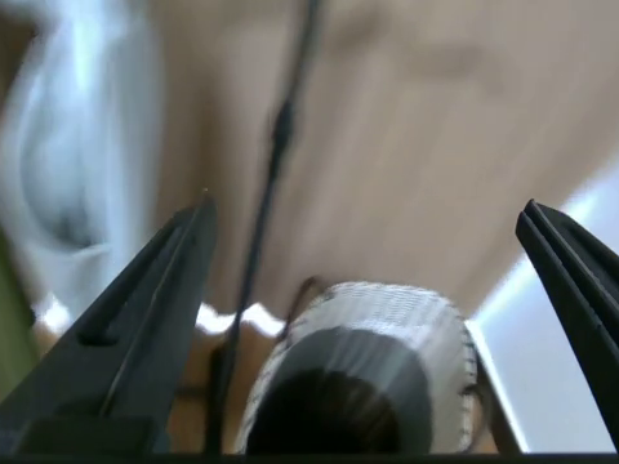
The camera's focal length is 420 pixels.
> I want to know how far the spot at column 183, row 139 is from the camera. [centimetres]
Roughly 82 centimetres
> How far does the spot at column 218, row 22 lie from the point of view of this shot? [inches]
Roughly 27 inches
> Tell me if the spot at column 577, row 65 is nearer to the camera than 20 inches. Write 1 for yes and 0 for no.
0
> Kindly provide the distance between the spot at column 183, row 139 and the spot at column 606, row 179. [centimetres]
Roughly 89 centimetres
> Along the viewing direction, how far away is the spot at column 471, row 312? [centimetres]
Roughly 128 centimetres
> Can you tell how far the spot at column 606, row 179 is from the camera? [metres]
Roughly 0.87 metres
